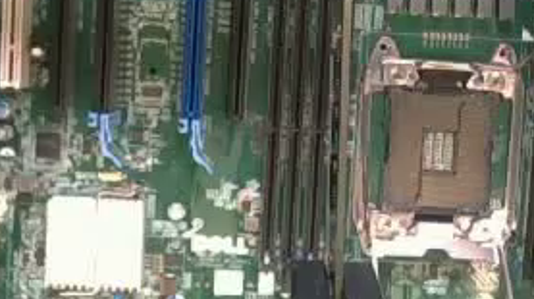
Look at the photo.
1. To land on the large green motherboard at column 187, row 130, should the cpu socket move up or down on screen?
up
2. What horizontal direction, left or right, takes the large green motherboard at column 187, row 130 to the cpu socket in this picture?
right
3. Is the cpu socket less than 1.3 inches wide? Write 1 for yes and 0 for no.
0
